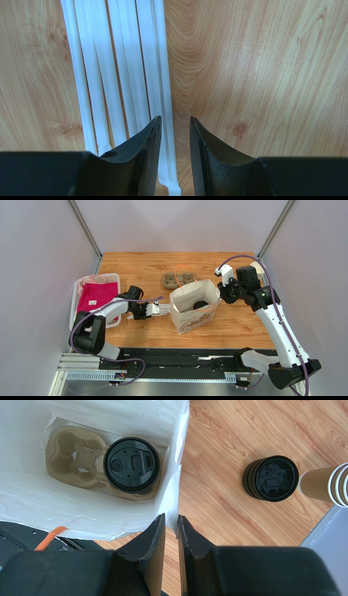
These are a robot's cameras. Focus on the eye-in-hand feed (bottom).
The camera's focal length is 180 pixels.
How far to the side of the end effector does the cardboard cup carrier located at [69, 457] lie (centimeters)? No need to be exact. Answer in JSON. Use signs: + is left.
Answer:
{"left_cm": 21}
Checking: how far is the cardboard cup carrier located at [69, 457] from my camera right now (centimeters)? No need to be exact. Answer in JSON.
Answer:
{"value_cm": 35}
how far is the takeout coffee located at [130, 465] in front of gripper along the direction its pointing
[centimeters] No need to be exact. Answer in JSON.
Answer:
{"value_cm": 12}
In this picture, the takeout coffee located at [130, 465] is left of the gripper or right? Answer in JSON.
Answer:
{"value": "left"}
